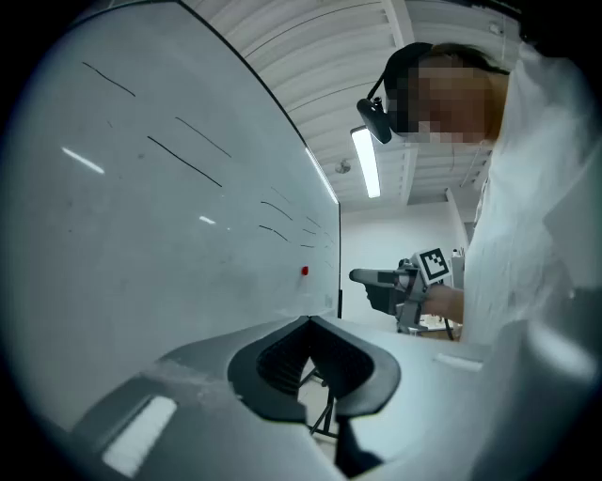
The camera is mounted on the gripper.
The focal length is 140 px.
Q: Compute the depth of the point at [392, 229] in camera coordinates.
A: 2.49 metres
Q: Relative to the camera, is the point at [335, 119] farther off than the point at [400, 183]? Return a boolean.
A: false
Q: From the camera, how far is the point at [242, 184]?
A: 0.24 metres
Q: Depth ordering question: the point at [280, 294] in front of the point at [227, 150] relative to the camera? Return a boolean.
A: false
Q: From the camera, how far is the point at [391, 147]?
A: 1.48 metres
